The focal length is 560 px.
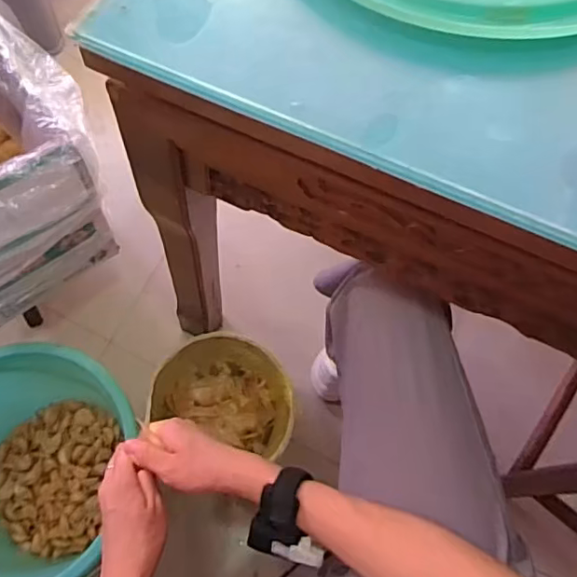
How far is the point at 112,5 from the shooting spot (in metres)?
0.418

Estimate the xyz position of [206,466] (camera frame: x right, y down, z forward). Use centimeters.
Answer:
(-8.0, 16.6, 54.8)

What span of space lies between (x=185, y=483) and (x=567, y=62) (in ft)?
1.580

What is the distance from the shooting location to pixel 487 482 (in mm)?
532

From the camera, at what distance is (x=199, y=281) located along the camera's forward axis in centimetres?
83.4

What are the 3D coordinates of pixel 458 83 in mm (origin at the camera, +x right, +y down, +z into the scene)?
(124, -152, 414)

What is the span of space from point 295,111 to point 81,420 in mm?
763

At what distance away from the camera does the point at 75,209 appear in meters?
0.735

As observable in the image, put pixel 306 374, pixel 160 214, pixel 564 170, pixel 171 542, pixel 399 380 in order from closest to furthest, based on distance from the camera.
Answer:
pixel 564 170 < pixel 399 380 < pixel 160 214 < pixel 171 542 < pixel 306 374

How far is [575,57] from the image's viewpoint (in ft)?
1.394

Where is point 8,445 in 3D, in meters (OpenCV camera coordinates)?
(-0.479, 0.265, 0.944)

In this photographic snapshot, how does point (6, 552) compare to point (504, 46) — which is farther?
point (6, 552)

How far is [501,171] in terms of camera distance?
392mm

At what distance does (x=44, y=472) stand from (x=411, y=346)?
2.232 ft

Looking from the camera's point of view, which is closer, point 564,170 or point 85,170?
point 564,170

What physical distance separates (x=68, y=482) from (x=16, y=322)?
338 mm

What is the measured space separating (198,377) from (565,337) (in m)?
0.592

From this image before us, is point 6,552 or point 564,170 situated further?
point 6,552

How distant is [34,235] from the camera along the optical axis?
2.356ft

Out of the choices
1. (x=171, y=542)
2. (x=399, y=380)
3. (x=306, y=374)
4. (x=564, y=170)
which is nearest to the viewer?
(x=564, y=170)

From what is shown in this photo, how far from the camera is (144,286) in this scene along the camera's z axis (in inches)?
45.86

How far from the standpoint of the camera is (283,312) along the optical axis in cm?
114.1

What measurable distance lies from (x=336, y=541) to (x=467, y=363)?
2.386 feet
